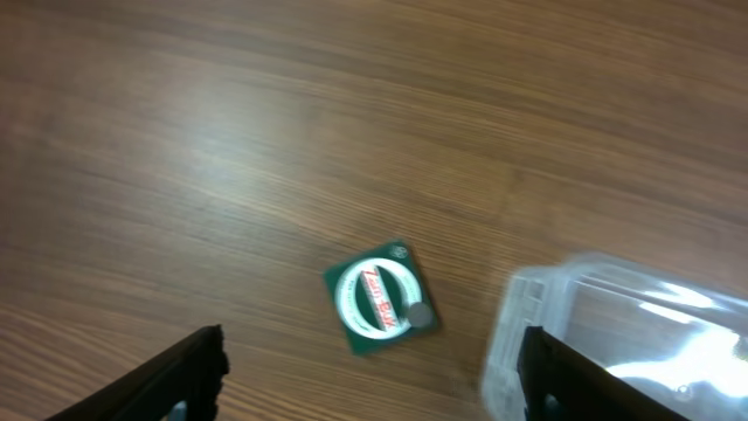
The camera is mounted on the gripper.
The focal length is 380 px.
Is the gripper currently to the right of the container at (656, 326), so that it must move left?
No.

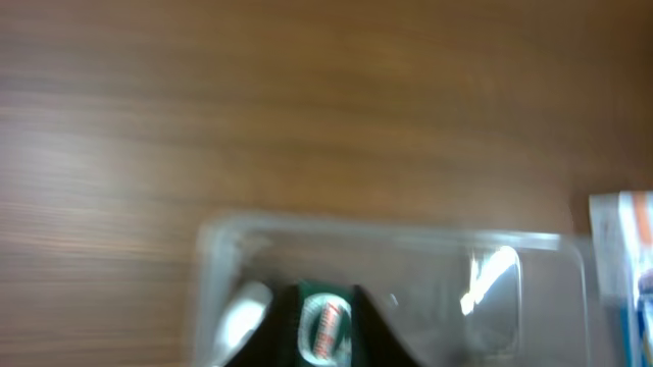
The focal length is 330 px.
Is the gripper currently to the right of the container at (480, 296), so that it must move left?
No.

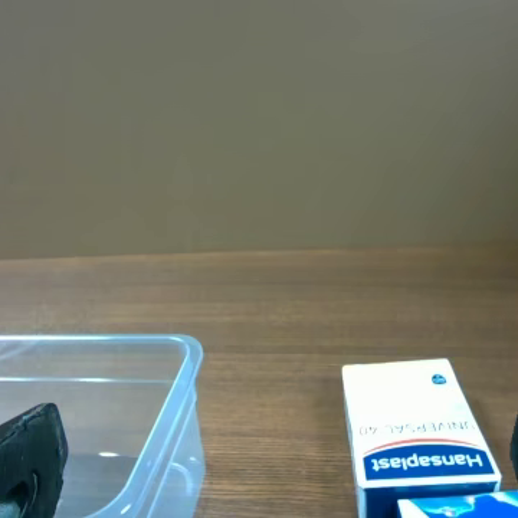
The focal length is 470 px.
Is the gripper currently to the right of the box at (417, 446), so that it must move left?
No.

